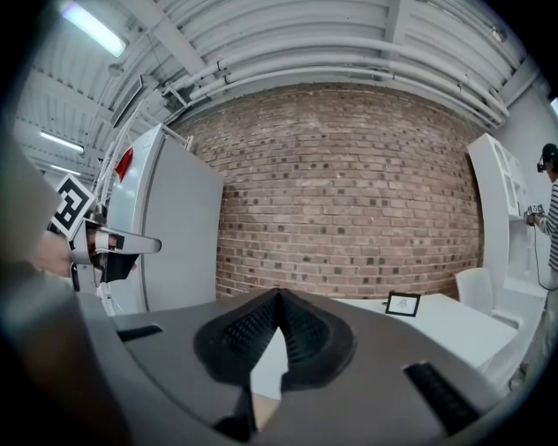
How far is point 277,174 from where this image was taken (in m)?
0.885

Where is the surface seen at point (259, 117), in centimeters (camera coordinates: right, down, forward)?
(-17.8, -93.3, 99.7)

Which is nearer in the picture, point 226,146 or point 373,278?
point 373,278

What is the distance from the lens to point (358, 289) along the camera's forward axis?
2.255 ft

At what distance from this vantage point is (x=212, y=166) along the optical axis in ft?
3.436

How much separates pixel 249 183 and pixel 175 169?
501mm

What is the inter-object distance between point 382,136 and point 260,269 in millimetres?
1307

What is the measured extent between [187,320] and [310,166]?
0.931m

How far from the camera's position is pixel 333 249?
2.466 feet

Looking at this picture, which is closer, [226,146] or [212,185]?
[212,185]

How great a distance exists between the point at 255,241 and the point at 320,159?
704 mm

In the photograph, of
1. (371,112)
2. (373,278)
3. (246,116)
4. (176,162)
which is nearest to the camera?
(176,162)

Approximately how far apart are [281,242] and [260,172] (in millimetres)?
518

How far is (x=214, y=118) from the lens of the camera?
115.8 centimetres

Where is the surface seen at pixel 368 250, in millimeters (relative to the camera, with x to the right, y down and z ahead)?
(535, 166, 699)

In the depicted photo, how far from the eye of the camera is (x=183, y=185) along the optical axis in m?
0.571

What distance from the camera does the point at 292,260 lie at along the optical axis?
0.802 metres

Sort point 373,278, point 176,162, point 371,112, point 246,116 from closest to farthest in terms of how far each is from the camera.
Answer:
point 176,162, point 373,278, point 371,112, point 246,116

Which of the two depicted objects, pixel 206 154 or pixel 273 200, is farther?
pixel 206 154

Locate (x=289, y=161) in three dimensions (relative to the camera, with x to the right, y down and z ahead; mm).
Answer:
(69, -426, 875)

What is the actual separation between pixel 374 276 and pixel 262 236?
75.2cm

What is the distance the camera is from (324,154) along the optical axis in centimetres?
82.2

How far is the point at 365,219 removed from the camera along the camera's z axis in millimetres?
721
